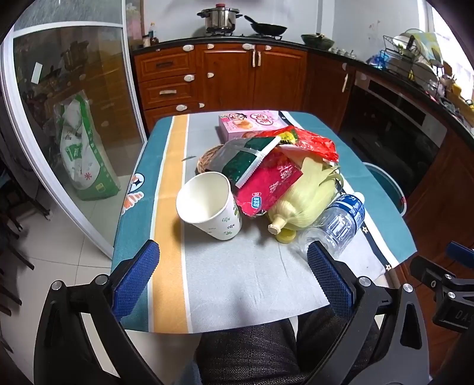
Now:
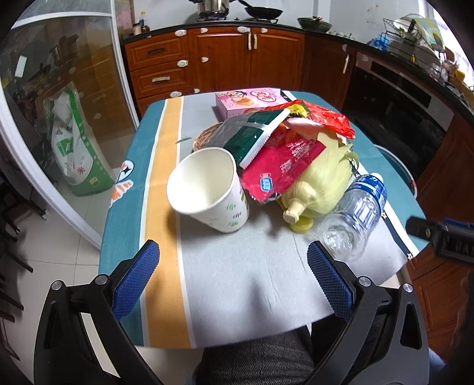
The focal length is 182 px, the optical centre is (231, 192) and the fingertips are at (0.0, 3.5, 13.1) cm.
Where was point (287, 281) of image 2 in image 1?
[271, 282]
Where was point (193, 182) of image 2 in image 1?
[197, 199]
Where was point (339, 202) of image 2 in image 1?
[318, 218]
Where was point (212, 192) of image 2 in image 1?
[212, 208]
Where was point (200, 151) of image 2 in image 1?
[203, 173]
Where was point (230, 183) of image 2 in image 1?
[225, 201]
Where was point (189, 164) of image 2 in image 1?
[194, 184]
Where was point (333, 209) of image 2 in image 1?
[311, 224]
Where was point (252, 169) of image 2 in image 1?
[246, 188]
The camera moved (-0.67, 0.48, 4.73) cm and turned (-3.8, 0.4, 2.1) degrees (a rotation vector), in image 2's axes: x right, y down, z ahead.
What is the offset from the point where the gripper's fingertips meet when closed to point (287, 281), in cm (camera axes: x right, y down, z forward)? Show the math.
Same point in image 1: (271, 282)
Lens distortion: too large to triangulate
Depth by eye ≈ 17.8 cm
Right of the camera ≈ 6.2 cm
Down from the camera ≈ 9.9 cm
Offset = (right, down, depth) - fingertips = (6.2, 9.9, 17.8) - (0.0, 3.5, 13.1) = (6.2, 6.4, 4.7) cm
Is that point where the fingertips would close? no
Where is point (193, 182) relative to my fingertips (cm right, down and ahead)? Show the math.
Same point in image 1: (197, 199)
Lens distortion: small
With the camera's turn undone = (197, 199) rotated by (3.8, -0.4, -2.1) degrees = (196, 188)
Parallax in y = 188 - 182 = 6 px, too small to triangulate
Depth by eye ≈ 19.2 cm
Right of the camera = (x - centre x) · depth / focal length = (193 - 231) · 19.2 / 182 = -4.0 cm
Down from the camera = (y - centre y) · depth / focal length = (182 - 192) · 19.2 / 182 = -1.1 cm
Offset = (right, down, depth) - fingertips = (-4.0, -1.1, 19.2) - (0.0, 3.5, 13.1) = (-4.0, -4.6, 6.1) cm
Is that point where the fingertips would close? no
